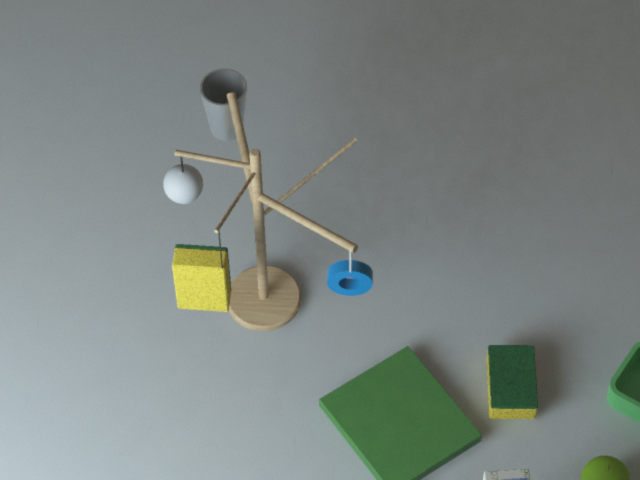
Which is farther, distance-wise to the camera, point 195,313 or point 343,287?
point 195,313

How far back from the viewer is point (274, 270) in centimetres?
286.4

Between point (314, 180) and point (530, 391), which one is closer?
point (530, 391)

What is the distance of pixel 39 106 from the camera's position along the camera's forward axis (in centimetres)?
306.9

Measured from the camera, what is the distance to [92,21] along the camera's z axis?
3173 millimetres

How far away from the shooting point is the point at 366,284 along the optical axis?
2.61m

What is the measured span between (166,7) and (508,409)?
982 mm

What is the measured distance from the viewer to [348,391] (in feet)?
8.97

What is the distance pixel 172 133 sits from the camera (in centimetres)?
303.5

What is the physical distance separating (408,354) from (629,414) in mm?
341

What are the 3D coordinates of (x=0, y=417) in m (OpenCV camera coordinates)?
(-0.477, 0.265, 2.737)

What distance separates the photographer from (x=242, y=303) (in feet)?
9.29

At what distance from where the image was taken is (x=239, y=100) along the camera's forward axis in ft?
8.82

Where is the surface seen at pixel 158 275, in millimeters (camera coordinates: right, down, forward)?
(-254, 56, 2877)

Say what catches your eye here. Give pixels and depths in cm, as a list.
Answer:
- cup (219, 100): 276.7 cm
- ball (183, 184): 257.6 cm

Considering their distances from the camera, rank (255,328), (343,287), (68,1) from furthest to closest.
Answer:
1. (68,1)
2. (255,328)
3. (343,287)

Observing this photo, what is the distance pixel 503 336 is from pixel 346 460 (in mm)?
322

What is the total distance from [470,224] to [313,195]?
258 mm
